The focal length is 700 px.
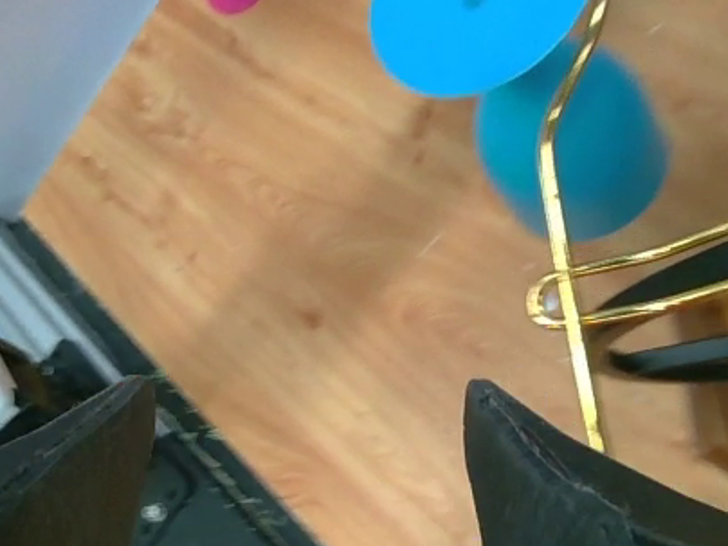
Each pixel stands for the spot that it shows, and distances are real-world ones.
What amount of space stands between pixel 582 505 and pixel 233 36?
0.611 meters

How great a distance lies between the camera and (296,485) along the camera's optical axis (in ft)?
1.636

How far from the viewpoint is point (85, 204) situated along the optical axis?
2.164 feet

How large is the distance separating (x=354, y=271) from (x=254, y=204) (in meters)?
0.112

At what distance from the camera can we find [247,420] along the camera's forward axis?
0.528 meters

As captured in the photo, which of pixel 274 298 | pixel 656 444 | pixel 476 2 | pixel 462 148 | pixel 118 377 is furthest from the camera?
pixel 118 377

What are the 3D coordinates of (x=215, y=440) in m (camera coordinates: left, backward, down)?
(0.116, -0.538, 0.131)

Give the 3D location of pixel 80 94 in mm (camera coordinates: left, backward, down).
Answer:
(297, -728, -186)

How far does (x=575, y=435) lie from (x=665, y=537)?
38.3 centimetres

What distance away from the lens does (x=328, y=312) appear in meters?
0.521

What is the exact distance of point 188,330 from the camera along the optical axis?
572 mm

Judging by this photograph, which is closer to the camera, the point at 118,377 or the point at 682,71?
the point at 682,71

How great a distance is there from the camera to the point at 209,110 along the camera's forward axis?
24.34 inches

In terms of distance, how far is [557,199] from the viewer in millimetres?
209

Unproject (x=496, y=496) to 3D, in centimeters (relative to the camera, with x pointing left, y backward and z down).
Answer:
(-2.2, -11.7, 3.8)

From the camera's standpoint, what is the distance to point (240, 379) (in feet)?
1.770

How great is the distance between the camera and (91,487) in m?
0.106

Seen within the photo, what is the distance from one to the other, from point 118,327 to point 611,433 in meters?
0.412

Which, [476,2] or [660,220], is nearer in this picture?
[476,2]

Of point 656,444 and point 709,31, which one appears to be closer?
point 656,444

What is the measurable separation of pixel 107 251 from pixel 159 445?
0.625ft

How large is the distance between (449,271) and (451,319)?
0.113ft

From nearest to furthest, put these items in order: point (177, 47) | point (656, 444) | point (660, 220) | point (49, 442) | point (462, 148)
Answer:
point (49, 442) < point (656, 444) < point (660, 220) < point (462, 148) < point (177, 47)
